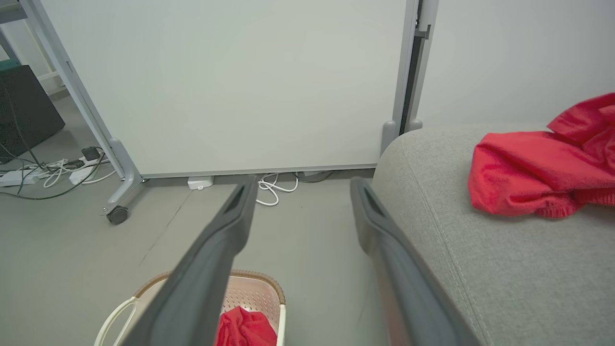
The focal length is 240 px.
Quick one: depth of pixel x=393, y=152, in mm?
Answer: ~454 mm
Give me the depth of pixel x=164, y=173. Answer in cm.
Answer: ~90.1 cm
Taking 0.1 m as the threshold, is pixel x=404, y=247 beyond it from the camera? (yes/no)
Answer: no
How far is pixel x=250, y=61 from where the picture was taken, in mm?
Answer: ~652 mm
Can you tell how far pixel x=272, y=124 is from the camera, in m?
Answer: ~0.761 m
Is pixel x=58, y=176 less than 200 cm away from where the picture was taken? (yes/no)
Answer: yes
